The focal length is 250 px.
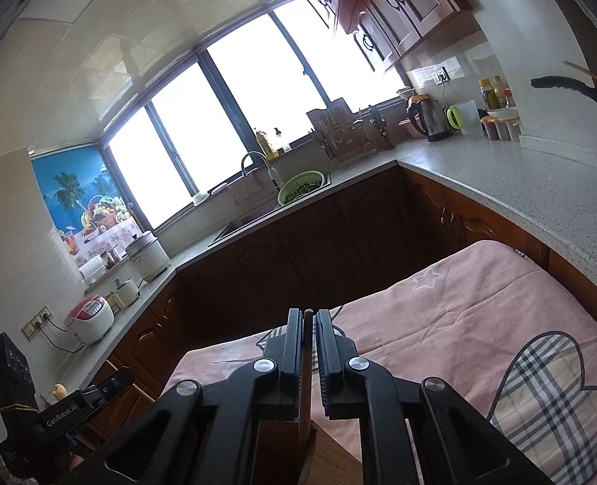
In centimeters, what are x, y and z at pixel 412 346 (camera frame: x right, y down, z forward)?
(15.1, 13.8, 28.9)

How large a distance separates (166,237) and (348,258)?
5.957 feet

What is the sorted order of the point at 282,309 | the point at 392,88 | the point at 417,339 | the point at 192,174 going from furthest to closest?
the point at 192,174 > the point at 392,88 > the point at 282,309 > the point at 417,339

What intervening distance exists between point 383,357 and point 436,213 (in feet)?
2.63

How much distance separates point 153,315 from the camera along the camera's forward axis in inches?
49.25

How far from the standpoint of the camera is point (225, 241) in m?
1.46

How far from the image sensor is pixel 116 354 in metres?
0.89

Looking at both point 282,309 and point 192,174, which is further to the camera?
point 192,174

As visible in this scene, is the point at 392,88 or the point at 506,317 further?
the point at 392,88

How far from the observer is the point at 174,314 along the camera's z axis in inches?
55.94

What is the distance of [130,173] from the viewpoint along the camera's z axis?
7.560 ft

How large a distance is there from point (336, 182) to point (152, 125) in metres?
2.10

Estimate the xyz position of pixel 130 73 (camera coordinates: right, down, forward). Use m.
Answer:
(-1.447, -1.466, 1.410)

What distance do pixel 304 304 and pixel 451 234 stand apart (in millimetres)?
1059

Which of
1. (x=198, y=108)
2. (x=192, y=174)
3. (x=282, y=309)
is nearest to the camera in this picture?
(x=282, y=309)

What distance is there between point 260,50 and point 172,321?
2.34m

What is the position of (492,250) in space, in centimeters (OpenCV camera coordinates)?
(34.2, 1.0, 34.6)

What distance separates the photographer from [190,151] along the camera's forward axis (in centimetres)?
221.0

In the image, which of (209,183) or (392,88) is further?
(209,183)

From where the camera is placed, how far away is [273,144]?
6.553ft

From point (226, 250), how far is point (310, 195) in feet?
2.00

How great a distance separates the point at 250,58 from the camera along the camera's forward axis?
1.83 m

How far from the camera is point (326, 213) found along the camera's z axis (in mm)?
1368
